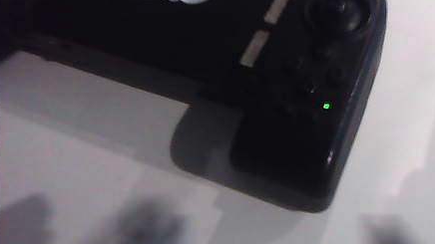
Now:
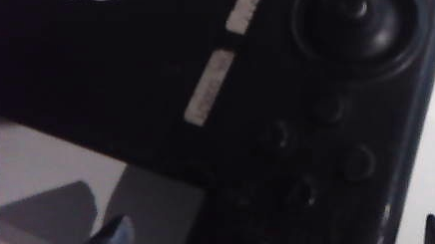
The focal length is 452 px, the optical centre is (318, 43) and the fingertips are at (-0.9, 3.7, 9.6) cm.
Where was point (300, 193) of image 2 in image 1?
[307, 86]
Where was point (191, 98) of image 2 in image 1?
[243, 54]
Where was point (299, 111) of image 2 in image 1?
[308, 53]
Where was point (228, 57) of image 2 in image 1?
[266, 34]
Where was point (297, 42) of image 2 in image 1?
[308, 21]
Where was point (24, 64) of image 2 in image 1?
[140, 34]
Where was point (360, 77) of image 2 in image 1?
[340, 39]
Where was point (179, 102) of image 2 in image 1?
[235, 56]
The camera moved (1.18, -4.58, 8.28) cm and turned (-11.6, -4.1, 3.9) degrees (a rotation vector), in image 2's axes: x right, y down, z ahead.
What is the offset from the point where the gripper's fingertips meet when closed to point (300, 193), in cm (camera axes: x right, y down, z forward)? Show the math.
Match in image 1: (307, 86)
Lens distortion: small
With the camera's turn undone = (307, 86) rotated by (11.6, 4.1, -3.9) degrees = (339, -6)
Parallax in y = -6 - 193 = -199 px
Pixels from centre = -6 - 43 = -49 px
Depth = (focal length * move down - pixels from centre * move ahead) / parallax = (452 * (-4.58) - (-49) * 8.28) / (-199) = (-2070.16 - (-405.72)) / (-199) = -1664.44 / (-199) = 8.4 cm
Right of the camera = (x - centre x) * depth / focal length = (300 - 318) * 8.4 / 452 = -0.3 cm
Down from the camera = (y - centre y) * depth / focal length = (193 - 43) * 8.4 / 452 = 2.8 cm
From the fingertips = (right, down, depth) - fingertips = (-0.3, 2.8, 8.4) - (-0.9, 3.7, 9.6) = (0.6, -0.9, -1.2) cm
Between the fingers? maybe
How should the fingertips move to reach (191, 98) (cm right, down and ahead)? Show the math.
Match in image 1: (243, 54)
Lens distortion: small
With the camera's turn undone = (243, 54) rotated by (11.6, 4.1, -3.9) degrees = (273, -34)
Parallax in y = -34 - 98 = -132 px
Pixels from centre = -34 - 43 = -77 px
Depth = (focal length * move down - pixels from centre * move ahead) / parallax = (452 * (-4.58) - (-77) * 8.28) / (-132) = (-2070.16 - (-637.56)) / (-132) = -1432.6 / (-132) = 10.9 cm
Right of the camera = (x - centre x) * depth / focal length = (191 - 318) * 10.9 / 452 = -3.1 cm
Down from the camera = (y - centre y) * depth / focal length = (98 - 43) * 10.9 / 452 = 1.3 cm
From the fingertips = (right, down, depth) - fingertips = (-3.1, 1.3, 10.9) - (-0.9, 3.7, 9.6) = (-2.2, -2.4, 1.3) cm
Between the fingers? no
